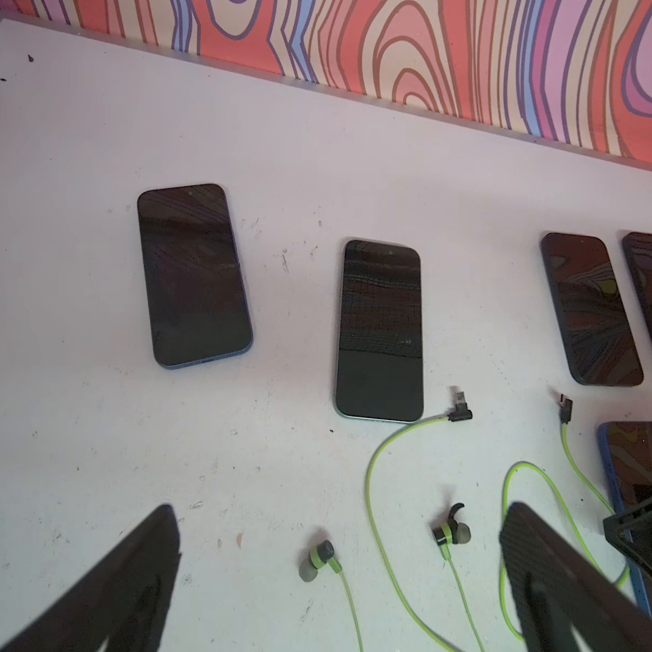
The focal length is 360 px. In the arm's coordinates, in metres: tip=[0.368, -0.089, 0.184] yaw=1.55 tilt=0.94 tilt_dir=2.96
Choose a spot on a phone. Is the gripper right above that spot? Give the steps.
Phone: at (193, 275)
Going straight down, the gripper lands at: (284, 515)
Gap right in the image ≈ -0.084 m
Gap up in the image ≈ 0.161 m
Image right, in the arm's axes = (cos(yaw), sin(yaw)) = (cos(1.55), sin(1.55)) = (0.021, 1.000)
Image up, in the arm's axes = (-sin(yaw), cos(yaw)) = (-1.000, 0.021)
Move = gap right × image right + gap up × image up = -0.084 × (0.021, 1.000) + 0.161 × (-1.000, 0.021) = (-0.163, -0.081) m
Target = tip + move = (0.368, -0.089) + (-0.163, -0.081) = (0.205, -0.170) m
Distance to move = √((-0.163)² + (-0.081)²) = 0.182 m
Lined up (within 0.02 m)? 0.182 ≥ 0.02, so no
